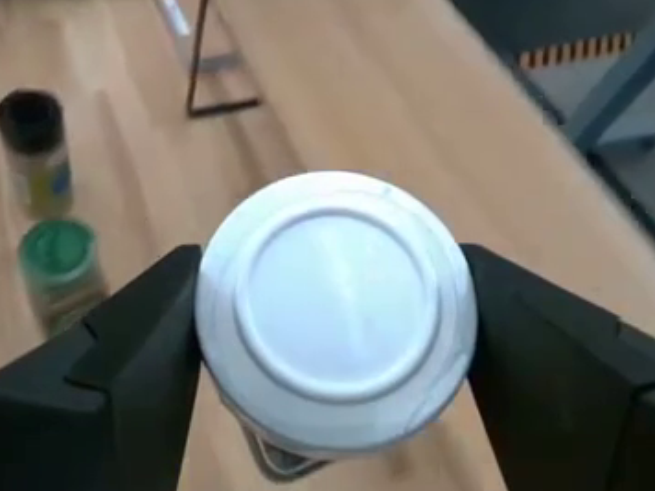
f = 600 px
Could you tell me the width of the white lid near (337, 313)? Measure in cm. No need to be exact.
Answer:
4 cm
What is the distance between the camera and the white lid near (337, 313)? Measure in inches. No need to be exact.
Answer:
4 in
